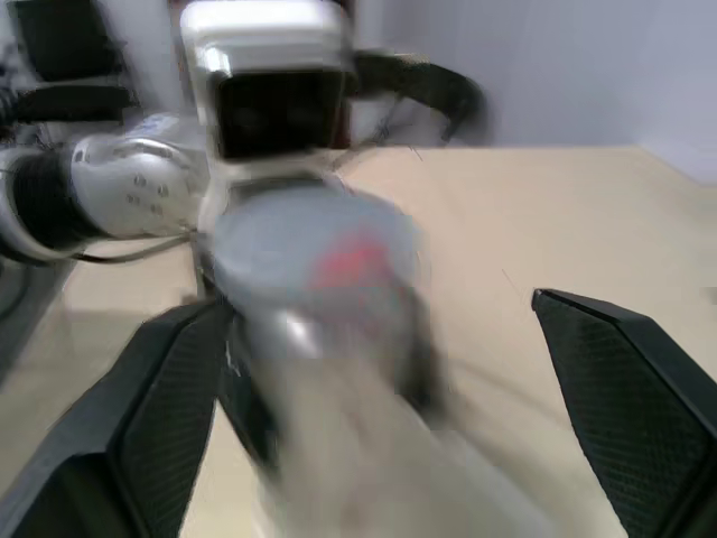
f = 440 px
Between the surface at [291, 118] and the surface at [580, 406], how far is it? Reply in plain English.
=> 10.7 cm
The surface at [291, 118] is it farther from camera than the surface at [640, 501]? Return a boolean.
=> true
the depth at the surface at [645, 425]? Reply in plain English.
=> It's 6.6 cm away.
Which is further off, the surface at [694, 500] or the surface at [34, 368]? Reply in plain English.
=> Probably the surface at [34, 368].
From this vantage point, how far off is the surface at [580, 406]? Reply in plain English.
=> Depth: 8.4 cm.
